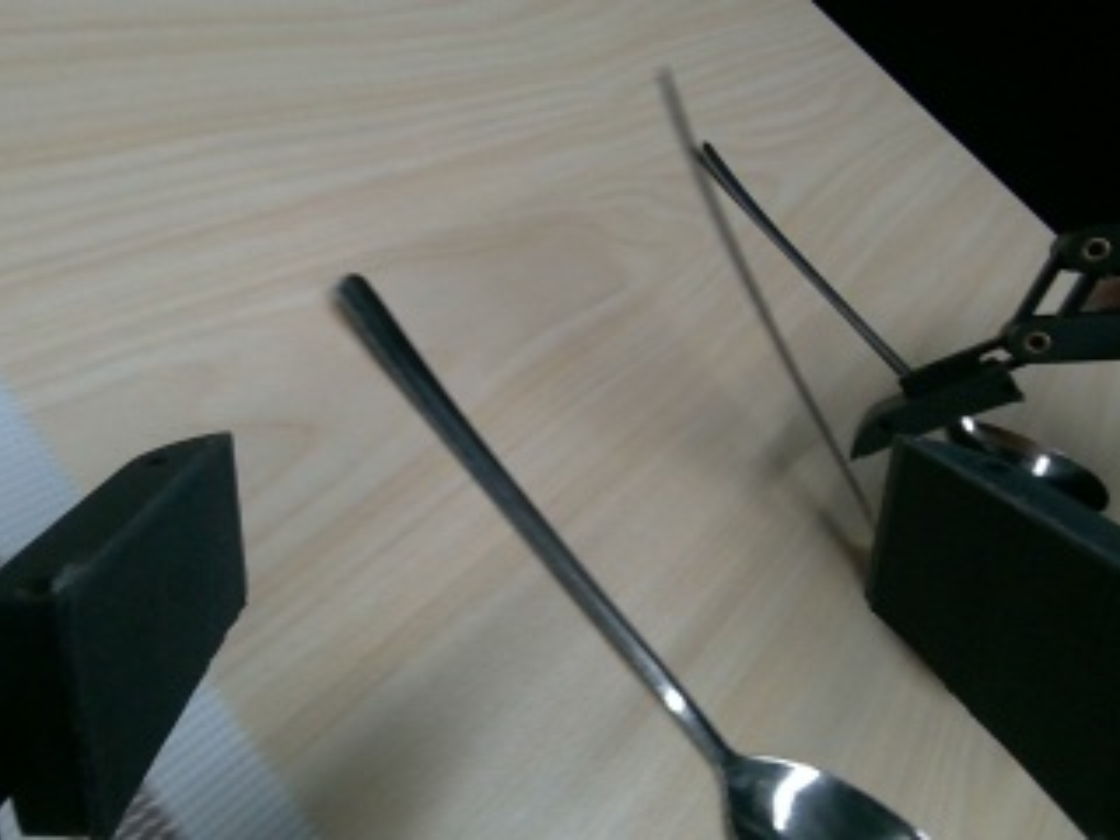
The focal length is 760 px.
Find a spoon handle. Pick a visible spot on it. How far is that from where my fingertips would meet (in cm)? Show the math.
Where the fingertips would meet: pixel (554, 470), depth ≈ 11.4 cm
Spoon handle: pixel (362, 306), depth ≈ 17.5 cm
Forward = object depth - fingertip depth = 17.5 - 11.4 = 6.1 cm
Right of the fingertips ≈ -3.9 cm
Down from the fingertips ≈ -3.4 cm
Straight-line distance = sqrt(forward^2 + right^2 + down^2) = sqrt(6.1^2 + (-3.9)^2 + (-3.4)^2) = 8.0 cm
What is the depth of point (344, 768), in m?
0.126
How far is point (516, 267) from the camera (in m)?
0.211
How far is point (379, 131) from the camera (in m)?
0.216
